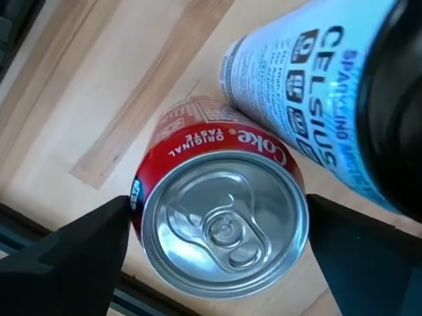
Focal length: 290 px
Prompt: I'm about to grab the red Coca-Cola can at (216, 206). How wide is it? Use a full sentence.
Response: For the red Coca-Cola can at (216, 206), the width is 0.061 m.

